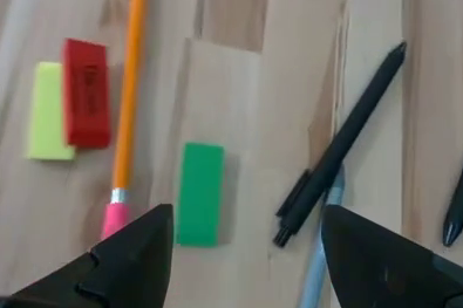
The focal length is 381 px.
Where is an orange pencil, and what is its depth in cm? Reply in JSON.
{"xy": [130, 73], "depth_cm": 18.9}
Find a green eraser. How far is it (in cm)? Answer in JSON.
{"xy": [199, 192], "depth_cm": 18.4}
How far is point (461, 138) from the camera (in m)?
0.228
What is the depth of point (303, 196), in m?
0.194
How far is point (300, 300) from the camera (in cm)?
18.8
